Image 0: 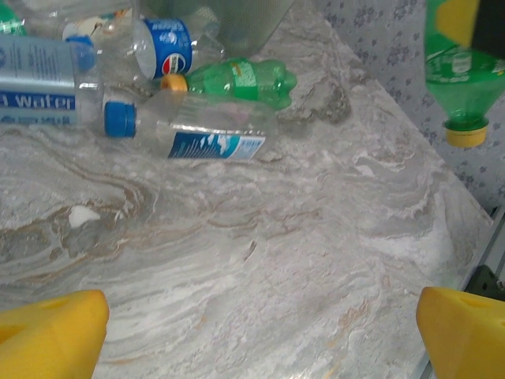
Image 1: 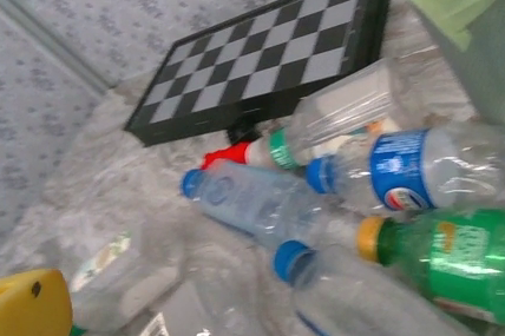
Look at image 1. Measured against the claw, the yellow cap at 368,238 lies right.
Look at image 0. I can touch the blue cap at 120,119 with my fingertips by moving 4.6 inches to the left, 0.5 inches up and 7.4 inches forward.
